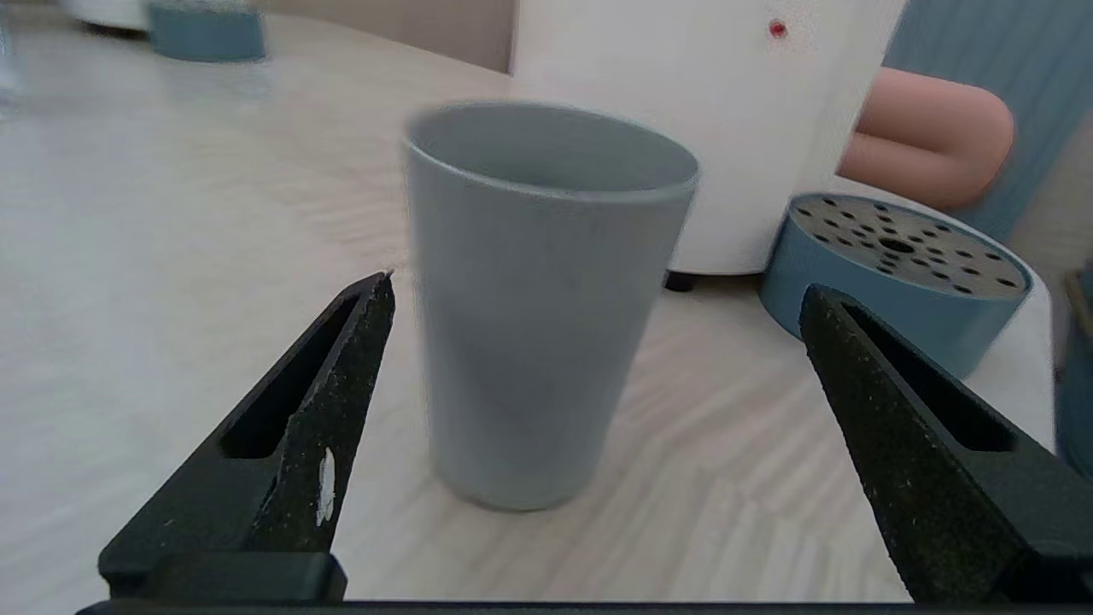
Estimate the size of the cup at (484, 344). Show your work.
Real size ~ 12.7 cm
Opposite edges: (438, 474), (570, 108)
Size in pixels = sqrt((570 - 438)**2 + (474 - 108)**2) = 389 px
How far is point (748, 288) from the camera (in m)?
0.34
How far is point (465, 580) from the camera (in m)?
0.16
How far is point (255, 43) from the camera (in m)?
0.66
